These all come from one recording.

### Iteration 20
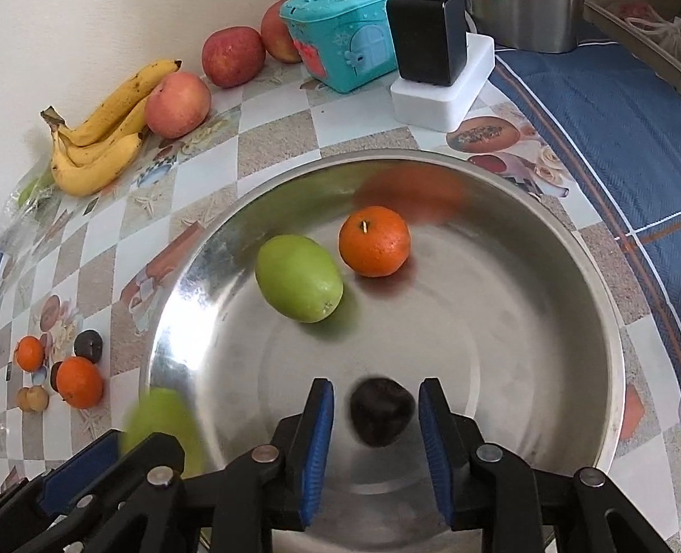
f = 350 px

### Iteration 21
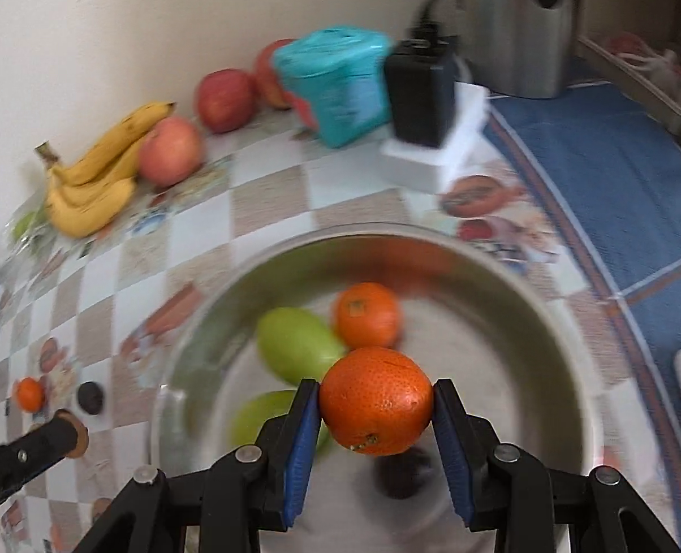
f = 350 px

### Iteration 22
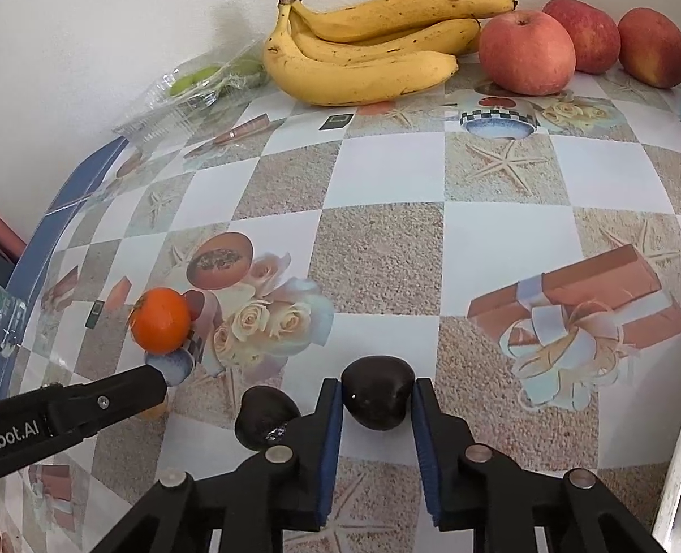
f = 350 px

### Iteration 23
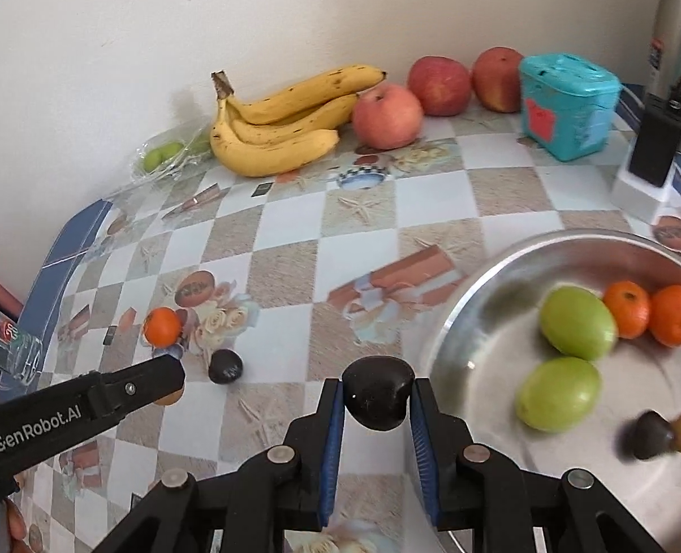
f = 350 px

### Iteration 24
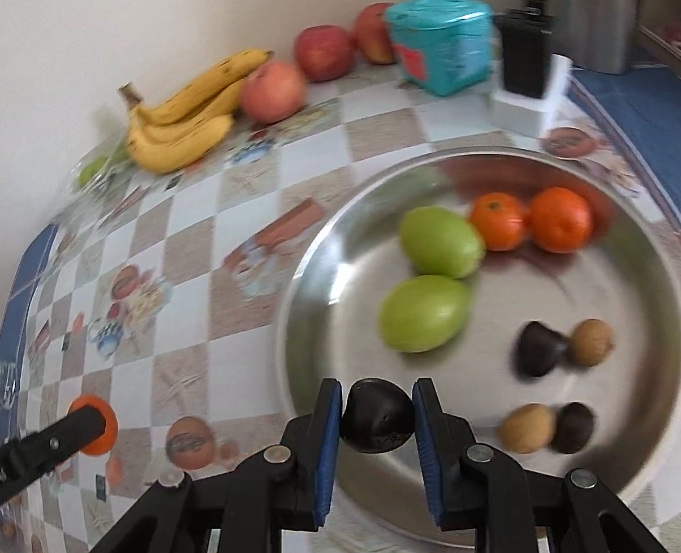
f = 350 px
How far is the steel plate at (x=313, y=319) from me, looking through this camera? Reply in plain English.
Looking through the camera, the steel plate at (x=313, y=319) is about 20.4 centimetres away.

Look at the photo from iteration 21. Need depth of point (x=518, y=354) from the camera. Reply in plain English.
Along the camera's viewing axis, point (x=518, y=354) is 15.6 centimetres out.

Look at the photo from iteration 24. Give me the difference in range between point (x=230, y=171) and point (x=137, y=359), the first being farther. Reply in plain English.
The distance from the camera to point (x=230, y=171) exceeds that to point (x=137, y=359) by 6.6 centimetres.

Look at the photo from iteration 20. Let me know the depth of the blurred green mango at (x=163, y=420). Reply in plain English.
From where the picture was taken, the blurred green mango at (x=163, y=420) is about 12.5 centimetres away.

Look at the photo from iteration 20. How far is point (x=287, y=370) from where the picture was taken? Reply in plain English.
The distance between the camera and point (x=287, y=370) comes out to 17.7 centimetres.

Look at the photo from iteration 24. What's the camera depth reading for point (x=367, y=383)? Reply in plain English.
In camera coordinates, point (x=367, y=383) has a depth of 11.5 centimetres.

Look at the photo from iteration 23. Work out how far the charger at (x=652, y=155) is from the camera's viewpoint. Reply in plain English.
The camera is separated from the charger at (x=652, y=155) by 17.1 centimetres.

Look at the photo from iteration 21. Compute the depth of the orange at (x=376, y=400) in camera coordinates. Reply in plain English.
The orange at (x=376, y=400) is at a depth of 9.8 centimetres.

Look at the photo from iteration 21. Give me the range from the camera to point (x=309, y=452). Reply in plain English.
The distance between the lens and point (x=309, y=452) is 9.1 centimetres.

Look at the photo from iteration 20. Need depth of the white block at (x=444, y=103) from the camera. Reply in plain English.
The z-distance from the camera to the white block at (x=444, y=103) is 20.1 centimetres.

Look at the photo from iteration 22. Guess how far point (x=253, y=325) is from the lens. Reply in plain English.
Point (x=253, y=325) has a depth from the camera of 16.8 centimetres.

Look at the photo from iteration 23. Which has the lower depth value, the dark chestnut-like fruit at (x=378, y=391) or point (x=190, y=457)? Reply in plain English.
Looking at the dark chestnut-like fruit at (x=378, y=391) and point (x=190, y=457), what sits nearer the lens is the dark chestnut-like fruit at (x=378, y=391).

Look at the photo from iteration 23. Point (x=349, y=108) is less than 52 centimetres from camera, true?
yes

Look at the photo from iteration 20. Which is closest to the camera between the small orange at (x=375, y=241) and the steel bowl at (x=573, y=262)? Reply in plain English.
The small orange at (x=375, y=241) and the steel bowl at (x=573, y=262) differ in depth, and the closer of them is the steel bowl.

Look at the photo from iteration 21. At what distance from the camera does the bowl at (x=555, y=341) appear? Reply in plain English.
The bowl at (x=555, y=341) is at a depth of 13.6 centimetres.

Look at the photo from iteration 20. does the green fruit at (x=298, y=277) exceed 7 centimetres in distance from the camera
yes

